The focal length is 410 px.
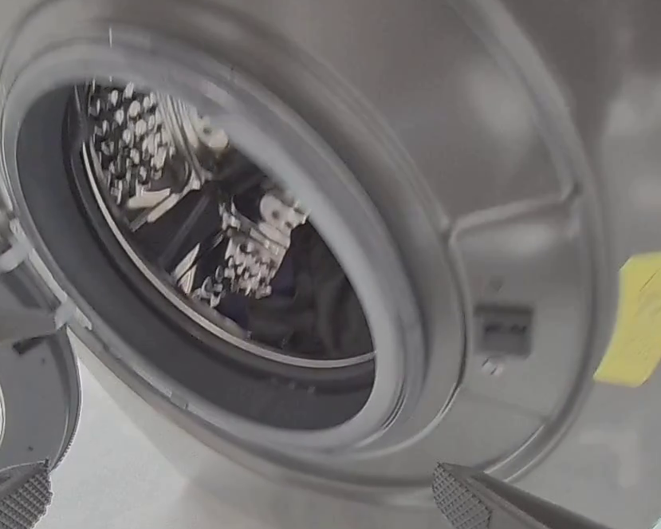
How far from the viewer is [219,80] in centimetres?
13.1

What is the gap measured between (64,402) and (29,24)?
37.6 cm

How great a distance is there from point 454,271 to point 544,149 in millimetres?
57

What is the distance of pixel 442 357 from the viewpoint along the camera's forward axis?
0.179 metres

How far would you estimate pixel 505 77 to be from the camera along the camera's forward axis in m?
0.098

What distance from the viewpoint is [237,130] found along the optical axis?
139 millimetres

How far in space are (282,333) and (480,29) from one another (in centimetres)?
35.4

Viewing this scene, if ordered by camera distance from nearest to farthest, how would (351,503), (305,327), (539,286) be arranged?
(539,286) → (351,503) → (305,327)

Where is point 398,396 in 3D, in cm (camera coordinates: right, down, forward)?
(3.5, 6.5, 20.5)

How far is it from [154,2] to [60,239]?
26.2 centimetres

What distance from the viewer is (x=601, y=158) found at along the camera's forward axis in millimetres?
98

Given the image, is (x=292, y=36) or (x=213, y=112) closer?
(x=292, y=36)

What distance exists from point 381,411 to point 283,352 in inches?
7.51

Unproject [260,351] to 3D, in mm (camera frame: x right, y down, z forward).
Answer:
(-67, 85, 397)

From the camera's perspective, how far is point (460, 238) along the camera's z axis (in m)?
0.141

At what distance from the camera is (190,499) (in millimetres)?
606

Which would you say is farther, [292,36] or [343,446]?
[343,446]

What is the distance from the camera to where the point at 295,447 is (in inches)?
12.18

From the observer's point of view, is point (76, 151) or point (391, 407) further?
point (76, 151)

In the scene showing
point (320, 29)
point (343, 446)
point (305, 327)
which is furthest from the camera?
point (305, 327)

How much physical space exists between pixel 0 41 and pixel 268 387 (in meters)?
0.334

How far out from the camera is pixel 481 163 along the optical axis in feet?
0.391

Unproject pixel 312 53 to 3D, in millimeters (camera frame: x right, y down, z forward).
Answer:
(-3, -63, 117)
